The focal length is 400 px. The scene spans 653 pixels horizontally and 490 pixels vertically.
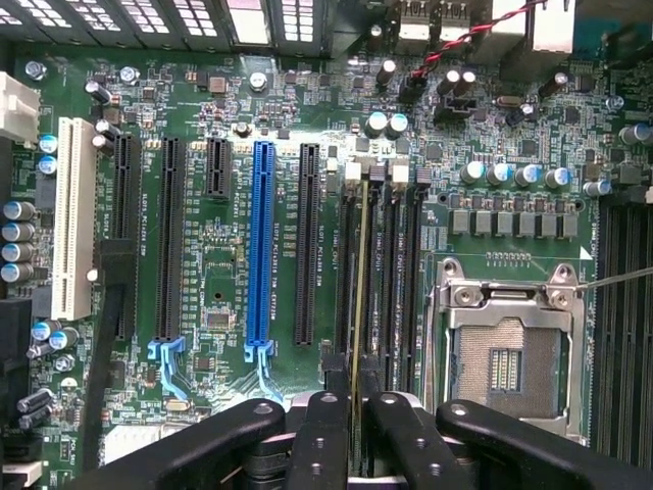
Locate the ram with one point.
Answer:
[359, 296]

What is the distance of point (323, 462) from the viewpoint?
0.077 meters

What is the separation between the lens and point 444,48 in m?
0.158

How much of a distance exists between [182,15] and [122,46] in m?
0.045

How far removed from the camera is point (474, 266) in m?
0.190

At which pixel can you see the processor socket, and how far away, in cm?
(505,357), 18.9 cm

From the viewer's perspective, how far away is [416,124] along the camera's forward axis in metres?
0.189

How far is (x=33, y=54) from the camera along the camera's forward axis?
0.182 metres

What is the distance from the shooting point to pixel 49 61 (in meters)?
0.182

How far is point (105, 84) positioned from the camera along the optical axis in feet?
0.601

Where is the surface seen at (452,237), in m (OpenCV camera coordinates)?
(0.060, -0.006, 0.189)

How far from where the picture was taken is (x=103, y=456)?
18.3 cm

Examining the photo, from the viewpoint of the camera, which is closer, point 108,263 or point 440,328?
point 108,263

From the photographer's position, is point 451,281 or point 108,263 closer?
point 108,263

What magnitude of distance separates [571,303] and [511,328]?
0.099ft

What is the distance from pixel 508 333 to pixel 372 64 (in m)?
0.142

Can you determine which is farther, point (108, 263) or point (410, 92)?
point (410, 92)

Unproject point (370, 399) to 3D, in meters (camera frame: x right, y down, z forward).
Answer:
(0.013, 0.042, 0.114)

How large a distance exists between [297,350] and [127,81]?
0.146 meters
